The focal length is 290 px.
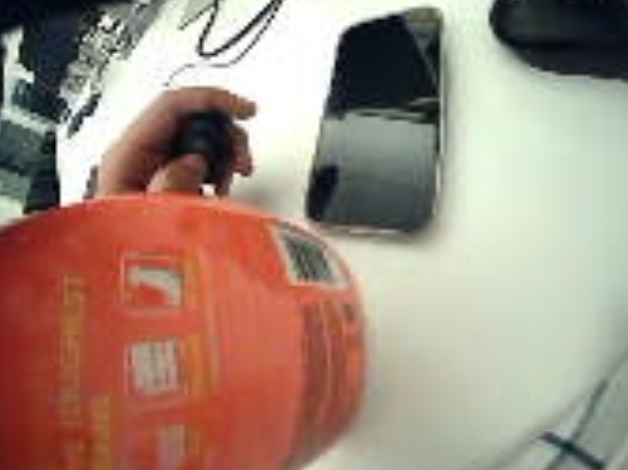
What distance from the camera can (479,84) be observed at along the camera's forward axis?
133mm

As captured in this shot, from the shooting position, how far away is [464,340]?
11.4 centimetres

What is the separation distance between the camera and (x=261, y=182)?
0.201 meters

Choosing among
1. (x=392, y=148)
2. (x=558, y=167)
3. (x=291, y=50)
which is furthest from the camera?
(x=291, y=50)

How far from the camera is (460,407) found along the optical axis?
0.107 m

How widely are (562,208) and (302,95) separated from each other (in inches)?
6.95

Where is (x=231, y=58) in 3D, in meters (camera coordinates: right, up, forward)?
(-0.086, 0.187, 0.268)

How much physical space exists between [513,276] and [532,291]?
10 millimetres

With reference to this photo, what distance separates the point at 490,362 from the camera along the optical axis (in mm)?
105

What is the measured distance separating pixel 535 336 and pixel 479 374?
0.028 meters

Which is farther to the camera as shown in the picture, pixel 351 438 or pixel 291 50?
pixel 291 50

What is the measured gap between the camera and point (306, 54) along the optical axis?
20.9 cm

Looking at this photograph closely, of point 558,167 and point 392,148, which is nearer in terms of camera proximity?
point 558,167

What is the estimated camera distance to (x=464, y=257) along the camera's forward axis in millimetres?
123

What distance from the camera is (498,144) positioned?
0.123 meters

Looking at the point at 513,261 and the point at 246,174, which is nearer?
the point at 513,261

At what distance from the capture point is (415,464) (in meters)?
0.109

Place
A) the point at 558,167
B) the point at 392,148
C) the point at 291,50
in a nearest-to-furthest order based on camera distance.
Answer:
the point at 558,167 < the point at 392,148 < the point at 291,50

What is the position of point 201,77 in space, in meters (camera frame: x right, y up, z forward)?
(-0.129, 0.182, 0.293)

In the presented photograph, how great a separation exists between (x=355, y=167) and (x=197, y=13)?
0.416 meters

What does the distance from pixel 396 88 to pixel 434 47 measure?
0.036m

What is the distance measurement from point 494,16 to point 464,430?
7.98 inches

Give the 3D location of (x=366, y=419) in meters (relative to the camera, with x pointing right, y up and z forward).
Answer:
(0.027, -0.091, 0.128)
